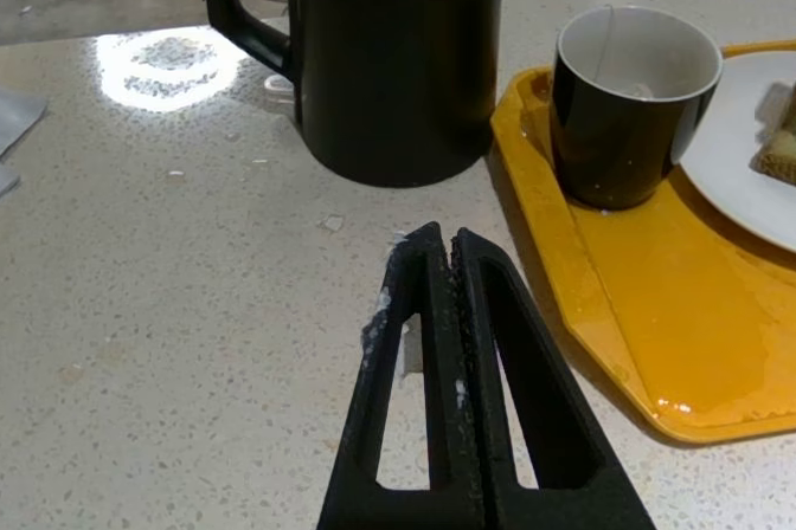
What is the maximum extent of the mug at pixel (636, 59)? Give it in mm. Number only.
Answer: 120
Any idea how wide the mug at pixel (636, 59) is? Give it in mm. Number only.
Answer: 84
